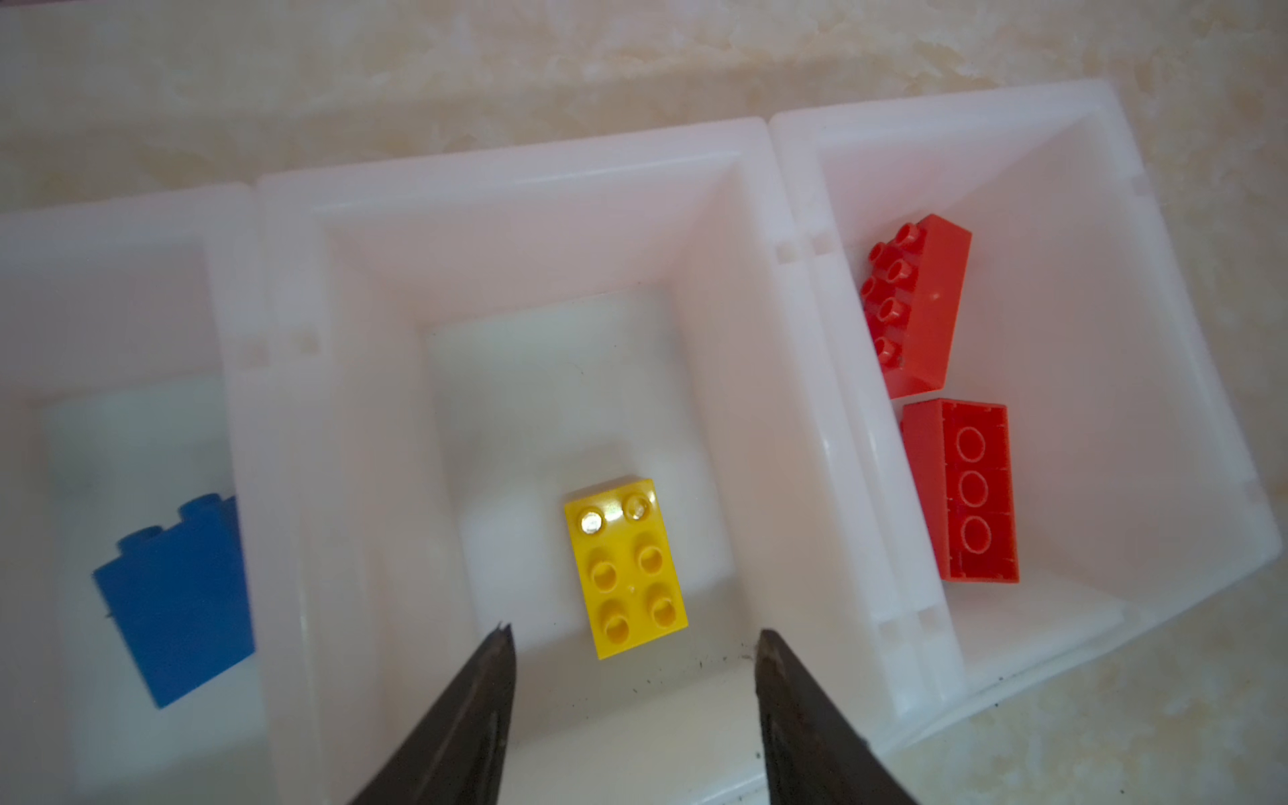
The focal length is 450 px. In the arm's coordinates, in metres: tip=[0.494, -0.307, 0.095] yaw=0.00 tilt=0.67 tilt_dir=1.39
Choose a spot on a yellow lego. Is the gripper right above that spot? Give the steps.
Yellow lego: at (614, 521)
Spot straight below the gripper: (606, 593)
Error right in the image: about 0.002 m
Error up in the image: about 0.021 m
Image right, in the arm's axes = (cos(yaw), sin(yaw)) = (cos(0.00), sin(0.00)) = (1.000, 0.000)
Image up, in the arm's axes = (-sin(yaw), cos(yaw)) = (0.000, 1.000)
Move = error right * image right + error up * image up = 0.002 * (1.000, 0.000) + 0.021 * (0.000, 1.000) = (0.002, 0.021) m
Target = tip + move = (0.494, -0.307) + (0.002, 0.021) = (0.496, -0.286) m
Length of the move = sqrt(0.002^2 + 0.021^2) = 0.021 m
Lined up (within 0.02 m)? 0.021 >= 0.02, so no
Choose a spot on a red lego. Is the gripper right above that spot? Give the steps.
Red lego: at (954, 434)
Spot straight below the gripper: (606, 593)
Error right in the image: about 0.136 m
Error up in the image: about 0.050 m
Image right, in the arm's axes = (cos(yaw), sin(yaw)) = (cos(0.00), sin(0.00)) = (1.000, 0.000)
Image up, in the arm's axes = (-sin(yaw), cos(yaw)) = (0.000, 1.000)
Move = error right * image right + error up * image up = 0.136 * (1.000, 0.000) + 0.050 * (0.000, 1.000) = (0.136, 0.050) m
Target = tip + move = (0.494, -0.307) + (0.136, 0.050) = (0.630, -0.257) m
Length of the move = sqrt(0.136^2 + 0.050^2) = 0.145 m
Lined up (within 0.02 m)? 0.145 >= 0.02, so no
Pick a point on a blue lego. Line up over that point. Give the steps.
Blue lego: at (172, 588)
Spot straight below the gripper: (606, 593)
Error right in the image: about -0.118 m
Error up in the image: about 0.007 m
Image right, in the arm's axes = (cos(yaw), sin(yaw)) = (cos(0.00), sin(0.00)) = (1.000, 0.000)
Image up, in the arm's axes = (-sin(yaw), cos(yaw)) = (0.000, 1.000)
Move = error right * image right + error up * image up = -0.118 * (1.000, 0.000) + 0.007 * (0.000, 1.000) = (-0.118, 0.007) m
Target = tip + move = (0.494, -0.307) + (-0.118, 0.007) = (0.376, -0.300) m
Length of the move = sqrt((-0.118)^2 + 0.007^2) = 0.118 m
Lined up already (within 0.02 m)? 0.118 >= 0.02, so no
